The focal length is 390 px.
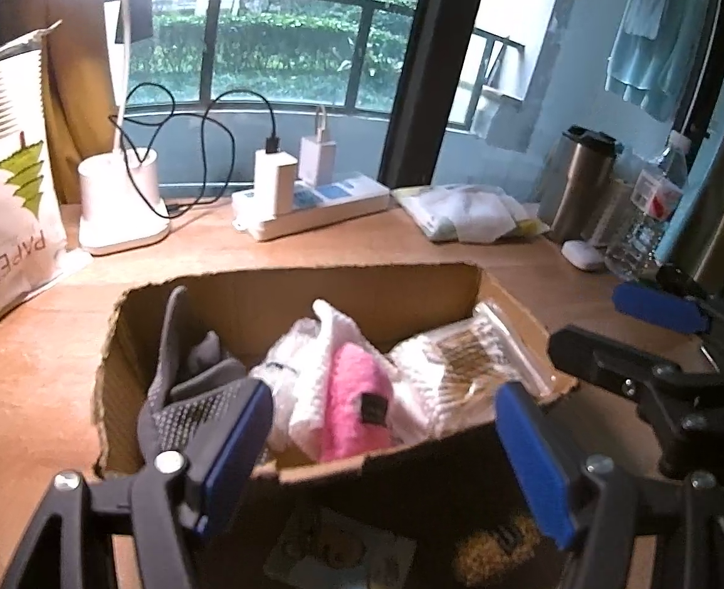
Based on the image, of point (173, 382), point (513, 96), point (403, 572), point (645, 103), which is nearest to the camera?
point (403, 572)

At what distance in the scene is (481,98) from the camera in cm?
202.8

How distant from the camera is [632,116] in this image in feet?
4.596

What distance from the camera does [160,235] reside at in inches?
14.06

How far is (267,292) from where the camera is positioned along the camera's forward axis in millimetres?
245

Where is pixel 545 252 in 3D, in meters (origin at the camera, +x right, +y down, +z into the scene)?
(0.250, -0.057, 0.482)

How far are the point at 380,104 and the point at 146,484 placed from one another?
2.214ft

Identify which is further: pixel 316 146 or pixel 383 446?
pixel 316 146

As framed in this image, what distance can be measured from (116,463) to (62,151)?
0.390 m

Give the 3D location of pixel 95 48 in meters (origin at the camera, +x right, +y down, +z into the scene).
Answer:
(-0.285, -0.254, 0.267)

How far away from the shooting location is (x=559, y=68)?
1.822 metres

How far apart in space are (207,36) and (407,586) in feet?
2.237

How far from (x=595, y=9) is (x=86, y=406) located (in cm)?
255.5

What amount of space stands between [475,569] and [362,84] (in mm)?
657

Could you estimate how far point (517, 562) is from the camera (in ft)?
0.503

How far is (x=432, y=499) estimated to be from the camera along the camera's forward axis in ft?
0.676

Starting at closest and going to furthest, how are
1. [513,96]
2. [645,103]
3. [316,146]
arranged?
[316,146] → [645,103] → [513,96]

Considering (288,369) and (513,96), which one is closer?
(288,369)

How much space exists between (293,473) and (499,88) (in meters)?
2.416

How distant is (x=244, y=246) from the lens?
0.380 meters

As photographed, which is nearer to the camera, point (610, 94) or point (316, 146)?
point (316, 146)

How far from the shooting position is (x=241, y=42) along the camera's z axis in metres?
0.485

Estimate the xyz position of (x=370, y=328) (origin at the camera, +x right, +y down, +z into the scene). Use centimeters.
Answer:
(0.7, 2.6, 29.0)
